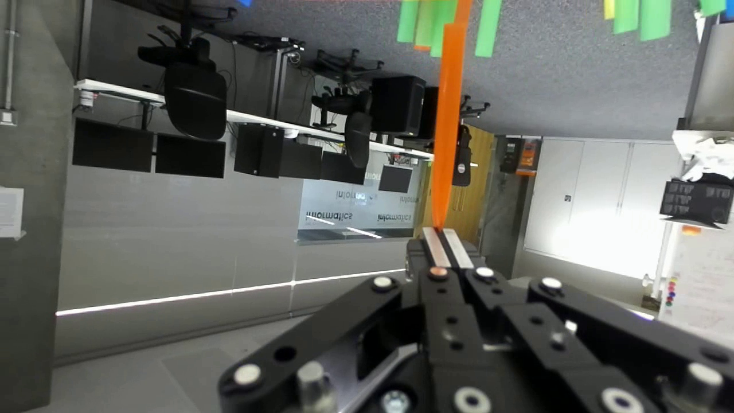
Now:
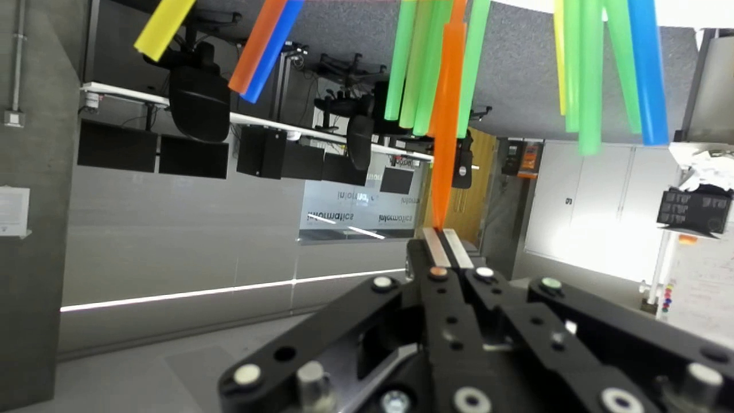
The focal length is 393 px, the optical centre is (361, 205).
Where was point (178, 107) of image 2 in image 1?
[173, 105]
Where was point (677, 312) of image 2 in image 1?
[681, 305]
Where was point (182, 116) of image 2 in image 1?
[178, 114]
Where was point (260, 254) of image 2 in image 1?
[259, 255]
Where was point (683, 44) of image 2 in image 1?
[683, 33]
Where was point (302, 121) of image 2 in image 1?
[299, 119]
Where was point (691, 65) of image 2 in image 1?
[690, 56]
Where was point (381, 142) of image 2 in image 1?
[379, 140]
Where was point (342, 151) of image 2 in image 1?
[340, 149]
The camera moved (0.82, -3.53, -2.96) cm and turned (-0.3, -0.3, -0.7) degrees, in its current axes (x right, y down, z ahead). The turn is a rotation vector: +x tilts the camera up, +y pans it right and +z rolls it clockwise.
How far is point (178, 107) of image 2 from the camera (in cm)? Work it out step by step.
Same point in image 1: (173, 105)
Lens distortion: small
With the camera's turn undone = (173, 105) rotated by (0.3, 0.3, 0.7) degrees = (177, 101)
Shift in y = 101 − 107 = -6 px, too small to triangulate
Estimated depth ≈ 253.2 cm
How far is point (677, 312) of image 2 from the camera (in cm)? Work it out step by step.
Same point in image 1: (681, 305)
Lens distortion: small
With the camera's turn undone = (681, 305) rotated by (0.3, 0.3, 0.7) degrees = (683, 307)
Shift in x = 683 − 677 = 6 px, too small to triangulate
Estimated depth ≈ 220.6 cm
